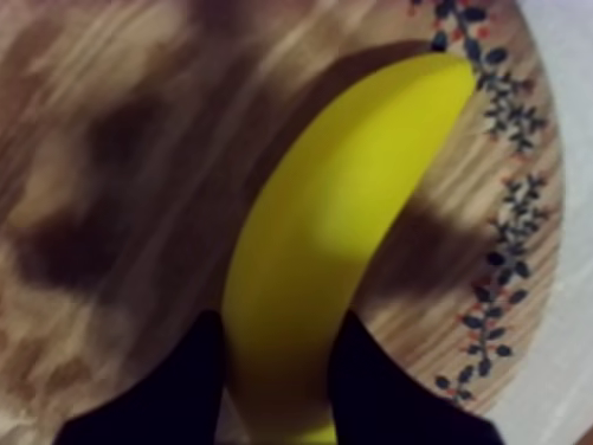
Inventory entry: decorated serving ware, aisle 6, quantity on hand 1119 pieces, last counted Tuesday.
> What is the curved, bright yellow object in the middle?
A banana, possibly a toy
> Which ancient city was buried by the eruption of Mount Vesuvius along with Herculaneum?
Pompeii was buried by the eruption in 79 AD.
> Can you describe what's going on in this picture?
A yellow banana, possibly a toy, lies on a round surface with a wood-grain look and a printed vine of dark leaves and red dots near its edge. Two dark gripper fingers are at the bottom of the view, around the banana's lower end. The picture is somewhat blurry, with a pale surface visible on the right.
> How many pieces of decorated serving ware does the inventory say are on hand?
The inventory lists 1119 pieces on hand.
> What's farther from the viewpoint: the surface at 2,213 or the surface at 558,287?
surface at 558,287
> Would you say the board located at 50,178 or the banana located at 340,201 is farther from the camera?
board
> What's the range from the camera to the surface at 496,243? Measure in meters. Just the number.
0.139
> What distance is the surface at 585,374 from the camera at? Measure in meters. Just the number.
0.182
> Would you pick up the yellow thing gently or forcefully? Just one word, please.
Gently
